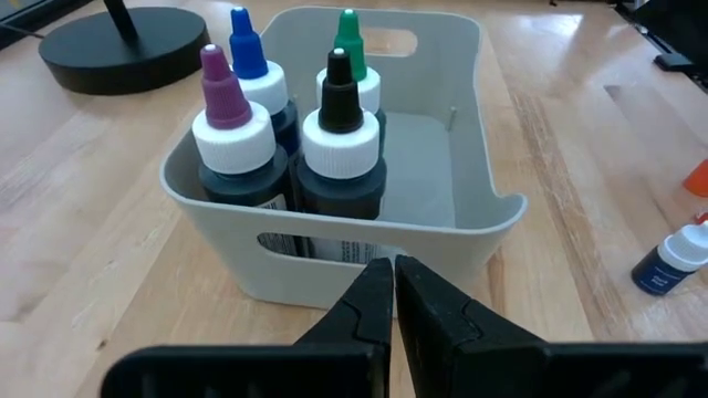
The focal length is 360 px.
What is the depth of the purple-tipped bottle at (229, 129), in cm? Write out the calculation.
Real span ≈ 2.8 cm
Endpoints: (193, 135), (270, 123)
Span in the image = √((270 − 193)² + (135 − 123)²) = 78 px
Distance from the camera = focal length × real span / span in the image = 360 × 2.8 / 78 = 12.9 cm
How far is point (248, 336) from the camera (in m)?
0.174
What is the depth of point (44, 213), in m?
0.226
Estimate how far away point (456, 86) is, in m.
0.256
